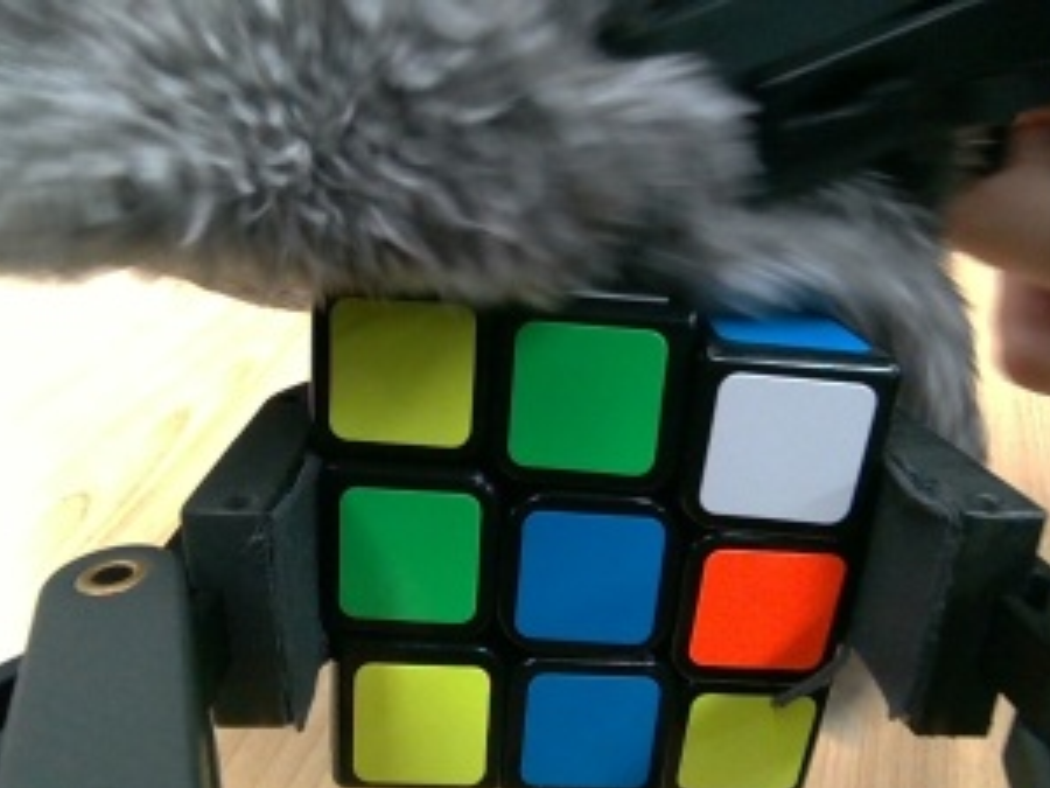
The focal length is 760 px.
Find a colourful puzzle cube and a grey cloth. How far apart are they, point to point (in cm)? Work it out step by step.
Colourful puzzle cube: at (593, 562), depth ≈ 8.3 cm
Grey cloth: at (278, 141), depth ≈ 7.7 cm
Difference in the image plane ≈ 5.5 cm
Depth difference = 8.3 - 7.7 = 0.6 cm
Total distance = sqrt(difference in the image plane^2 + depth difference^2) = sqrt(5.5^2 + 0.6^2) = 5.5 cm
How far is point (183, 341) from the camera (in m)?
0.327
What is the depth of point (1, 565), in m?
0.231
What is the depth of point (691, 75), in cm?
7.9
